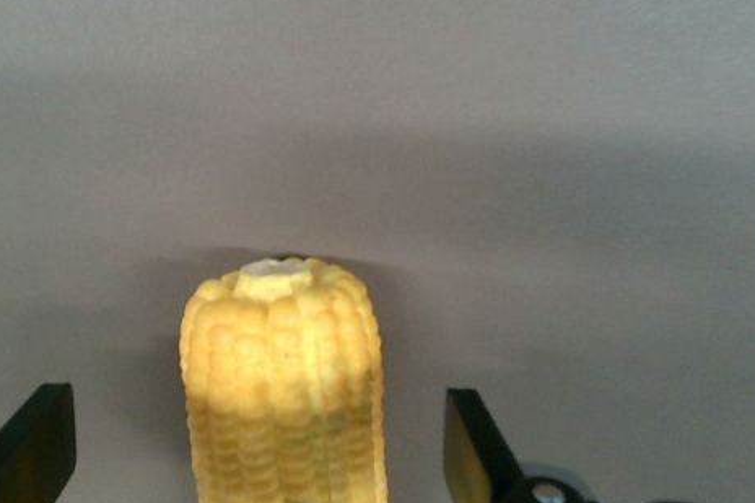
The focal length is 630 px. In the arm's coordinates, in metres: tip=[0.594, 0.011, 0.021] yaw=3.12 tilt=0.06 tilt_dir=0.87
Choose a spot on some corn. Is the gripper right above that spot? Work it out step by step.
Corn: at (283, 383)
Going straight down, the gripper lands at: (265, 402)
Gap right in the image ≈ 0.006 m
Gap up in the image ≈ 0.014 m
Image right, in the arm's axes = (cos(yaw), sin(yaw)) = (cos(3.12), sin(3.12)) = (-1.000, 0.022)
Image up, in the arm's axes = (-sin(yaw), cos(yaw)) = (-0.022, -1.000)
Move = gap right × image right + gap up × image up = 0.006 × (-1.000, 0.022) + 0.014 × (-0.022, -1.000) = (-0.006, -0.014) m
New position = tip + move = (0.594, 0.011) + (-0.006, -0.014) = (0.588, -0.003) m
Length of the move = √((-0.006)² + (-0.014)²) = 0.015 m
Lined up (within 0.02 m)? 0.015 < 0.02, so yes
